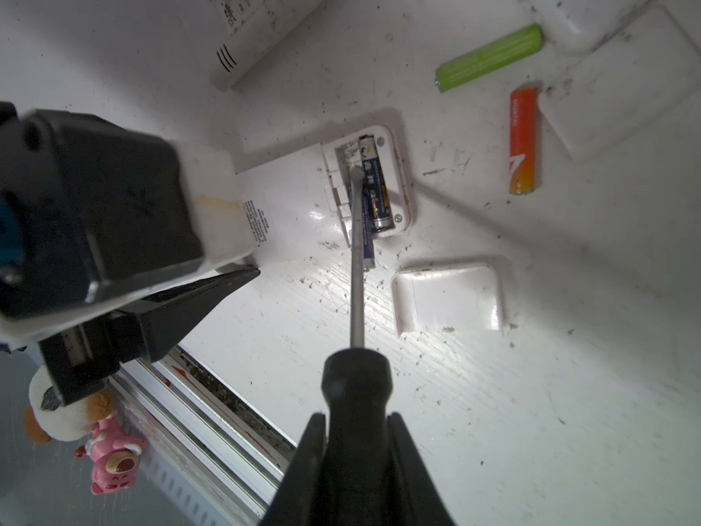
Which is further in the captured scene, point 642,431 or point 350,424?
point 642,431

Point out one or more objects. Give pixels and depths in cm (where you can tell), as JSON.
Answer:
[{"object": "screwdriver", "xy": [355, 387]}, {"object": "lime green battery", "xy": [487, 57], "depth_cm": 12.7}, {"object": "orange-red battery", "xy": [523, 141], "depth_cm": 12.7}]

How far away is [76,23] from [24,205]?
277mm

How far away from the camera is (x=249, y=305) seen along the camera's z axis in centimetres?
21.7

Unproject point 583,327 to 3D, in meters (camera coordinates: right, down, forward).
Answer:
(0.113, 0.029, 0.141)

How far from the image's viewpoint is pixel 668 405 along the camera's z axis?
0.134 m

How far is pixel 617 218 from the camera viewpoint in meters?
0.127

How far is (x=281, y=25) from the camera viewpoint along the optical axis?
0.496 feet

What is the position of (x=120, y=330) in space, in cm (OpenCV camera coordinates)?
(-10.1, 2.8, 13.3)

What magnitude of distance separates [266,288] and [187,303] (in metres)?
0.065

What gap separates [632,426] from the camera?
0.141 meters

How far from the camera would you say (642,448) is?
0.464ft

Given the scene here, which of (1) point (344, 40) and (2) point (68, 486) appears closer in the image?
(1) point (344, 40)

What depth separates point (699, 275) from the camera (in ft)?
0.398

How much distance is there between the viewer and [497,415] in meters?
0.165

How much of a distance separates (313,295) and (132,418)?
0.802ft

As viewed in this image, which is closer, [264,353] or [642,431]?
[642,431]
